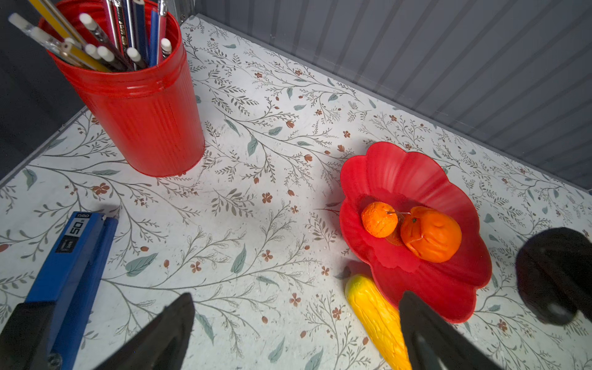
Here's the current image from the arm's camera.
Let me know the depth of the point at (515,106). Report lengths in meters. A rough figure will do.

Around 0.48 meters.

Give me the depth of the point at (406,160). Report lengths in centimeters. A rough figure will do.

Around 37 centimeters.

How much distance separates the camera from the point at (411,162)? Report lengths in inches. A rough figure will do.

Around 15 inches.

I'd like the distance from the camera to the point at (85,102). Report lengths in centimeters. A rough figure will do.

Around 19 centimeters.

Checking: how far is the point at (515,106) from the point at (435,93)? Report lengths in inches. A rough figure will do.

Around 7 inches.

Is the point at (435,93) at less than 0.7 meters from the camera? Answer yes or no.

Yes.

